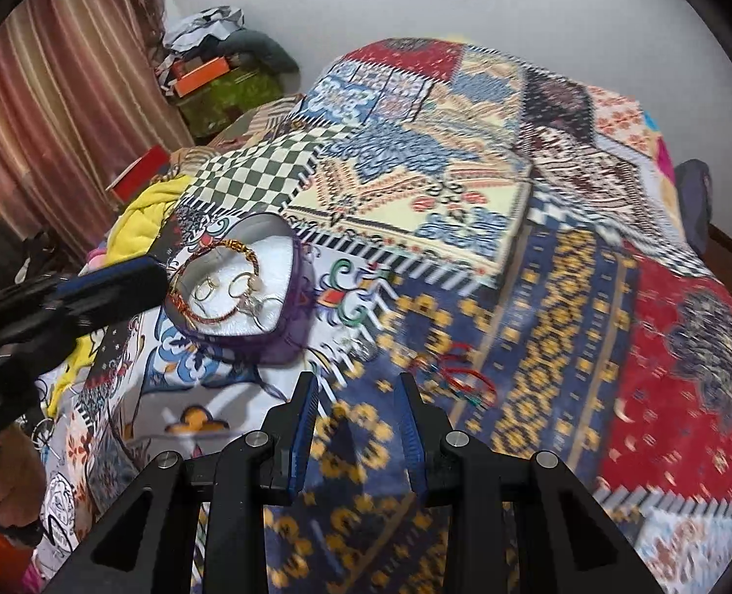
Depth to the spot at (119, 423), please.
14.5 centimetres
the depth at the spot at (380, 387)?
15.5 centimetres
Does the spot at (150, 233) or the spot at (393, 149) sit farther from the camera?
the spot at (150, 233)
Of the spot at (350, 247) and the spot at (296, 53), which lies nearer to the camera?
the spot at (350, 247)
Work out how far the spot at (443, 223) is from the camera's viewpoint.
18.3 centimetres
